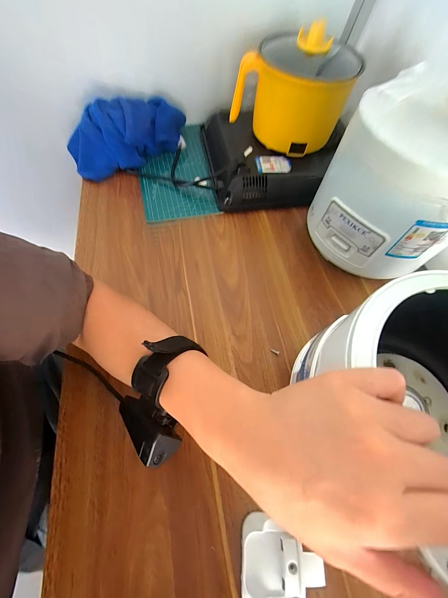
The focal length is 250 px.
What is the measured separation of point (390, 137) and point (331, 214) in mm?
122

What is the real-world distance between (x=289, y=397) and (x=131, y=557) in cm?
24.8

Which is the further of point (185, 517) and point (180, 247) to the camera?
point (180, 247)

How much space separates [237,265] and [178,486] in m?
0.31

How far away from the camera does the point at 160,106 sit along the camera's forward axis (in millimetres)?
489

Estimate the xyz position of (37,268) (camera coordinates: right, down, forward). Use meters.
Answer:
(-0.173, -0.028, 0.228)

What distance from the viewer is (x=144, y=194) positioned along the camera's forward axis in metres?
0.50

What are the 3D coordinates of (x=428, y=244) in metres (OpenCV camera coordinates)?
(0.266, -0.070, 0.320)

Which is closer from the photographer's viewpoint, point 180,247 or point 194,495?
point 194,495

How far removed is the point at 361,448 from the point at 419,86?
0.40 meters

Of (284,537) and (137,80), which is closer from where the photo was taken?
(284,537)

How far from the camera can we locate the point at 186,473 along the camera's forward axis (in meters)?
0.28

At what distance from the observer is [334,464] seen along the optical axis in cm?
12.9

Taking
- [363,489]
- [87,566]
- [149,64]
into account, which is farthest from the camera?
[149,64]

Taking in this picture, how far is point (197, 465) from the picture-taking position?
0.919ft

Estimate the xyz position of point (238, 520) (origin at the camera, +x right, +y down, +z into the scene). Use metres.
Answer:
(0.016, 0.239, 0.265)

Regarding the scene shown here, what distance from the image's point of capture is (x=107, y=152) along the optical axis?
499 mm

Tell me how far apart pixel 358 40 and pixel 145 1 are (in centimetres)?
45.2

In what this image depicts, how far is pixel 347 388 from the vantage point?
15.1cm

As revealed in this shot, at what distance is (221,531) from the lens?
260mm

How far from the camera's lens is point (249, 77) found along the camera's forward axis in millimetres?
527

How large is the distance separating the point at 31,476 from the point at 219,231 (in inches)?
16.16

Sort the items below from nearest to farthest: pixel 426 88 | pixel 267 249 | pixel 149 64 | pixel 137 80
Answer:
pixel 426 88, pixel 267 249, pixel 149 64, pixel 137 80
